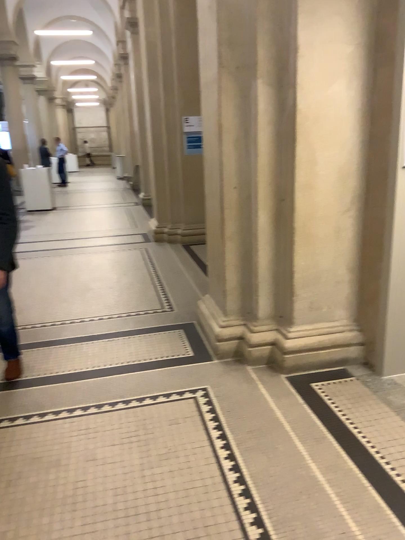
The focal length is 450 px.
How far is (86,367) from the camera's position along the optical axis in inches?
123

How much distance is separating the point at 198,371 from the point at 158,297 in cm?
152

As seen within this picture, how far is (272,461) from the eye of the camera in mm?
2137

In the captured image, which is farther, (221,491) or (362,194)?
(362,194)

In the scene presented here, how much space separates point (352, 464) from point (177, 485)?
0.82m

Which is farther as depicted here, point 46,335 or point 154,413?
point 46,335

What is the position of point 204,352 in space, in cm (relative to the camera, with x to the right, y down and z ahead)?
(1, 61, 329)

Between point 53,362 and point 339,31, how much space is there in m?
2.80

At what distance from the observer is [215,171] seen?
294cm

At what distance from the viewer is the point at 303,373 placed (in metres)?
2.91

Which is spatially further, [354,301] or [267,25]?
[354,301]

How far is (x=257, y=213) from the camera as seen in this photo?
2.87 metres

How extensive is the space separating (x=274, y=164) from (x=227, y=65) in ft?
2.17

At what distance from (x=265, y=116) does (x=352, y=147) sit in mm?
556

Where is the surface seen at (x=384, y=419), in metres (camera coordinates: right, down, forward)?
(0.97, 0.81, 2.42)

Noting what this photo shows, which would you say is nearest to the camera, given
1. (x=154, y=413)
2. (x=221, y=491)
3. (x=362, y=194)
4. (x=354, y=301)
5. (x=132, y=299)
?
(x=221, y=491)

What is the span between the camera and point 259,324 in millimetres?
3064

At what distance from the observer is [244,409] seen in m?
2.56

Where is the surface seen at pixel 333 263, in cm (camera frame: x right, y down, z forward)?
(84, -3, 289)

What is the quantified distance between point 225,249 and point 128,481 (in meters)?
1.55

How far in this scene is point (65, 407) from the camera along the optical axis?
105 inches

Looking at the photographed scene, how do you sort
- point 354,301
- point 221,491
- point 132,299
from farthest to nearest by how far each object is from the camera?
point 132,299 > point 354,301 > point 221,491

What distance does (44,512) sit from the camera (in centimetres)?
190
